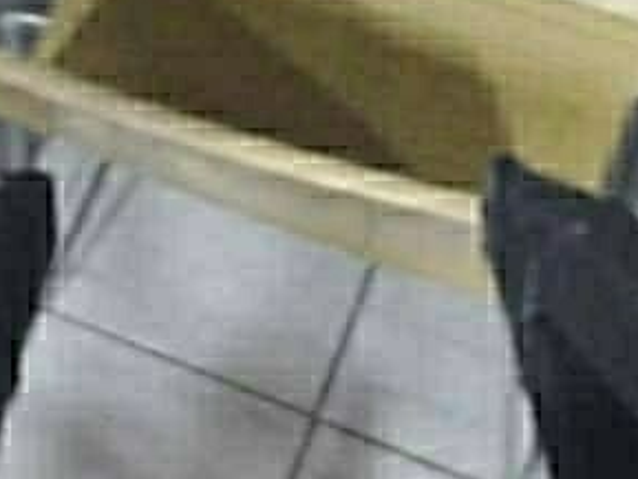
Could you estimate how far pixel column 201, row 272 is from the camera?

1.22 metres

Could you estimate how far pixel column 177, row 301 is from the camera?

1.22 metres

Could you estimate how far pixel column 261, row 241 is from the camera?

1.23 metres

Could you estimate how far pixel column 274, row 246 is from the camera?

1.23 metres

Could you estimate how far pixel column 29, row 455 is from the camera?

1.19 metres

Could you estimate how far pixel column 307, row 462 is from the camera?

1.18 metres

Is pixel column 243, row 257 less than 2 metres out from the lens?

yes

